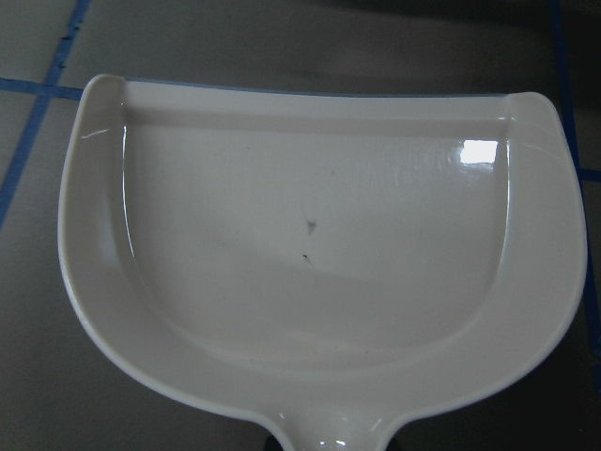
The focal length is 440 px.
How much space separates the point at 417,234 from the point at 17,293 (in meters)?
0.238

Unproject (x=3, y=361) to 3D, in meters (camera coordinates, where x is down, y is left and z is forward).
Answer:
(0.077, 0.171, 0.250)

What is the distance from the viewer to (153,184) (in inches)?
9.55

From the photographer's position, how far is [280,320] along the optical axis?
218 millimetres

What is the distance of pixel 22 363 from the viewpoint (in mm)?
250

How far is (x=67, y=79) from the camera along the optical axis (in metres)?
0.316

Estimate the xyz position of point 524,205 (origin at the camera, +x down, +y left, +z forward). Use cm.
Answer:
(-1.2, -12.2, 23.8)

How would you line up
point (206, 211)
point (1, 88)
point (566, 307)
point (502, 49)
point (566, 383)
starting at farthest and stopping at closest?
1. point (502, 49)
2. point (1, 88)
3. point (566, 383)
4. point (206, 211)
5. point (566, 307)

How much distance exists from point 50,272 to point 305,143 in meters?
0.174

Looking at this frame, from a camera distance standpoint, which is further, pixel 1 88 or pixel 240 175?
pixel 1 88

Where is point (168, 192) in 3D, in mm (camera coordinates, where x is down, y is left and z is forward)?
(-20, 73, 240)

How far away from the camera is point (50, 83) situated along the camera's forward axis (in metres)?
0.314

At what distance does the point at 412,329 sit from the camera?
21.8 centimetres

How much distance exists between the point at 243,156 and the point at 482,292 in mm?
148

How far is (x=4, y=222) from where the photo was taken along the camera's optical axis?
0.904 feet

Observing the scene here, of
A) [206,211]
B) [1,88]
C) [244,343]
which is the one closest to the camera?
[244,343]

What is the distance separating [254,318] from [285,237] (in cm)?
4.5

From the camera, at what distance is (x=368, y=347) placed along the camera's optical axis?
21.3 centimetres

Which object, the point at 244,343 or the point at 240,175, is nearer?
the point at 244,343

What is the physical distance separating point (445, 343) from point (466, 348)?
11 millimetres

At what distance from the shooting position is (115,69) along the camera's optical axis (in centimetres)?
32.2

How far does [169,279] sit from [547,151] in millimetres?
217

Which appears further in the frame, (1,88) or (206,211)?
(1,88)
